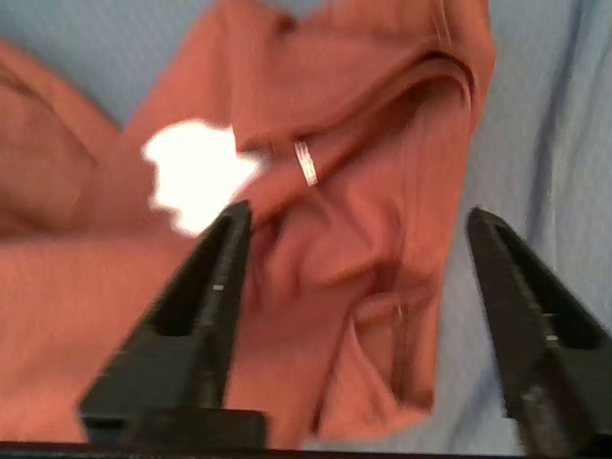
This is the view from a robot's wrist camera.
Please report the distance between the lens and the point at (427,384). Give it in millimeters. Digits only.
206
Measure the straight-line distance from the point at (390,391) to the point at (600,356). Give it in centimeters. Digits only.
14.3
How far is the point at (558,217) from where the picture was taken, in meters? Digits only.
0.204
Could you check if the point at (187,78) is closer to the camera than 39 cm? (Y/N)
Y
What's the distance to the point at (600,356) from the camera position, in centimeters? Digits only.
7.1
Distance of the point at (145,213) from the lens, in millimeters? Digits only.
219
